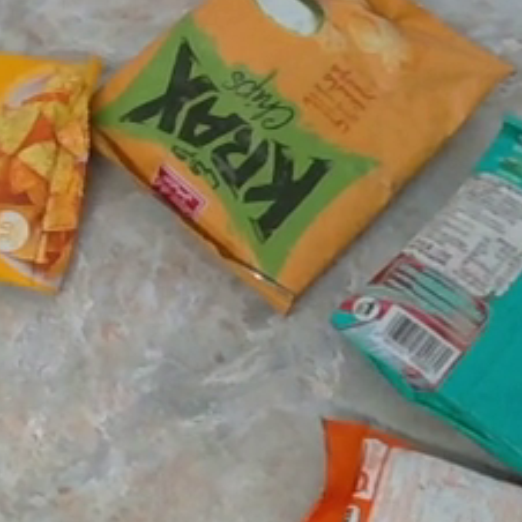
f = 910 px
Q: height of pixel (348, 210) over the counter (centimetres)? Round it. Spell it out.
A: two centimetres
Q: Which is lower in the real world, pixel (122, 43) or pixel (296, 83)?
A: pixel (122, 43)
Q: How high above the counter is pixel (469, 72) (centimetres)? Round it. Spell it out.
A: four centimetres
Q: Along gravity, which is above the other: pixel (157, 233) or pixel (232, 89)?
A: pixel (232, 89)
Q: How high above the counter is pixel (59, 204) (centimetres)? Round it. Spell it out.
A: two centimetres
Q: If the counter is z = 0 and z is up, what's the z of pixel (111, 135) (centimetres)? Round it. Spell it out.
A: two centimetres
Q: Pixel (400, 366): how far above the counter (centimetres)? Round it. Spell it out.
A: two centimetres
